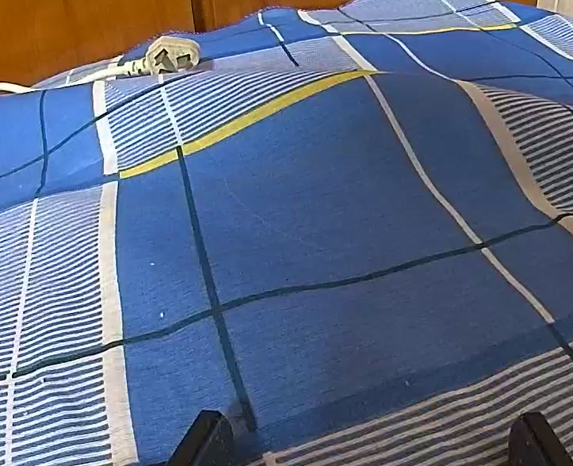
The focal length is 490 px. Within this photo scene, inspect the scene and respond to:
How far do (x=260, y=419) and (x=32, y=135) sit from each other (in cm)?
23.7

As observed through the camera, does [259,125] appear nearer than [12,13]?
Yes

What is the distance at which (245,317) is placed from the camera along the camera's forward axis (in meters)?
0.153

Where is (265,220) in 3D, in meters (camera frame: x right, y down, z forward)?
(-0.008, -0.005, 0.192)

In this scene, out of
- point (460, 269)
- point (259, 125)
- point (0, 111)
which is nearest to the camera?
point (460, 269)

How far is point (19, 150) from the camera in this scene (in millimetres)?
267

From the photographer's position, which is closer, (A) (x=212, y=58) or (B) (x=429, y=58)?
(B) (x=429, y=58)

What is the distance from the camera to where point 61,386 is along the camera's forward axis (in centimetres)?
13.8

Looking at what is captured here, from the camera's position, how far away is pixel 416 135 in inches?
8.22

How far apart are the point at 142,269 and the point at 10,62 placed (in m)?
0.343

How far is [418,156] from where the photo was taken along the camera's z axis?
8.12 inches

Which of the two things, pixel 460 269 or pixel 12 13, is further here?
pixel 12 13

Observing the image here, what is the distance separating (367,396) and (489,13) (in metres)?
0.400

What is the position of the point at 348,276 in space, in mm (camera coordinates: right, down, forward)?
(21, 15, 163)

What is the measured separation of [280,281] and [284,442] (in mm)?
60

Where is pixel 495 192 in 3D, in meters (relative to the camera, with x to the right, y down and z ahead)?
(0.087, -0.019, 0.191)

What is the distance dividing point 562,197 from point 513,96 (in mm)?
54

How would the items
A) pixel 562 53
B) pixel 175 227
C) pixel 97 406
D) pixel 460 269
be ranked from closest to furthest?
pixel 97 406, pixel 460 269, pixel 175 227, pixel 562 53

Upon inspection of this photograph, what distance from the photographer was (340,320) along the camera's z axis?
0.148m

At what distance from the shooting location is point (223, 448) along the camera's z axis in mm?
104

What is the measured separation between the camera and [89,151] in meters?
0.251

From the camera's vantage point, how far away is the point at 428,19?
1.311 feet

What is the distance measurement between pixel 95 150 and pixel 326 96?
0.126 metres
